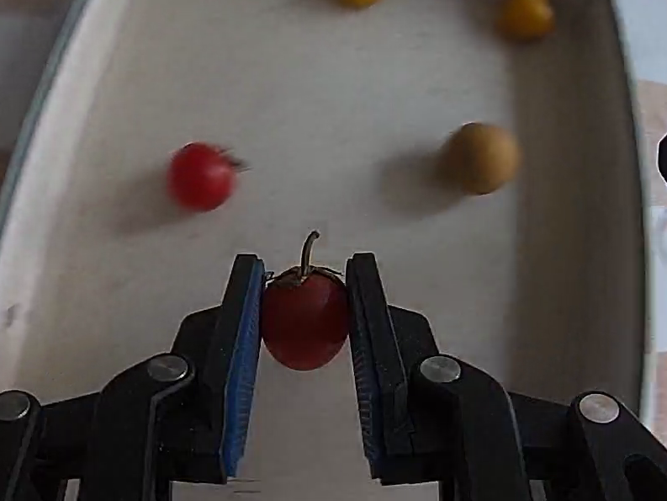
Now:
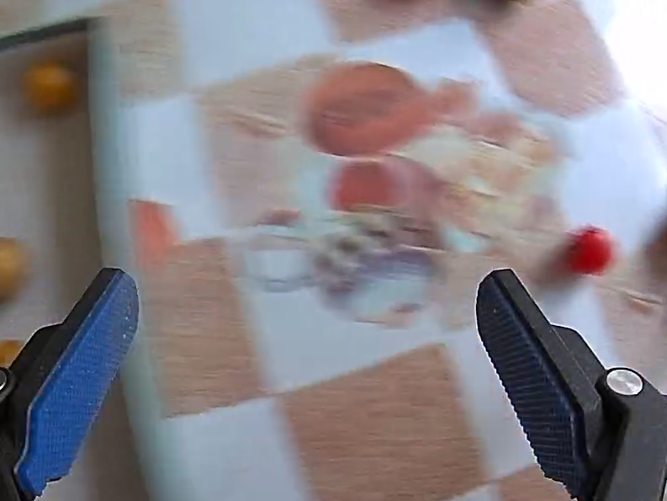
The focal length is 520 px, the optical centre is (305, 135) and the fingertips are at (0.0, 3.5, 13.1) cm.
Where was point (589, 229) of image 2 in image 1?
out of view
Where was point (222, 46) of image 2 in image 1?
[648, 52]
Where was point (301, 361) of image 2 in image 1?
out of view
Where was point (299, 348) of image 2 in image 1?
out of view
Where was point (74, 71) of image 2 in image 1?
[556, 12]
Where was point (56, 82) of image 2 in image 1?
[544, 15]
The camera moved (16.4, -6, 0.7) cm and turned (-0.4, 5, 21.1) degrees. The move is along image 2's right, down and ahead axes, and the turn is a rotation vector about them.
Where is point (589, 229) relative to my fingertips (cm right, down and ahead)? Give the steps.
In image 1: out of view, so can't triangulate
Depth by eye ≈ 17.9 cm
Right of the camera ≈ 11.0 cm
Down from the camera ≈ 3.7 cm
Offset = (right, down, depth) - fingertips = (11.0, 3.7, 17.9) - (0.0, 3.5, 13.1) = (11.0, 0.2, 4.8) cm
Would closing now pinch that exact spot? no
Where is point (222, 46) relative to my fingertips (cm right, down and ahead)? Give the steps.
In image 1: (648, 52)
Lens distortion: too large to triangulate
Depth by eye ≈ 22.7 cm
Right of the camera = (x - centre x) * depth / focal length = (222 - 305) * 22.7 / 520 = -3.6 cm
Down from the camera = (y - centre y) * depth / focal length = (46 - 135) * 22.7 / 520 = -3.9 cm
Offset = (right, down, depth) - fingertips = (-3.6, -3.9, 22.7) - (0.0, 3.5, 13.1) = (-3.6, -7.4, 9.6) cm
Would closing now pinch that exact spot? no
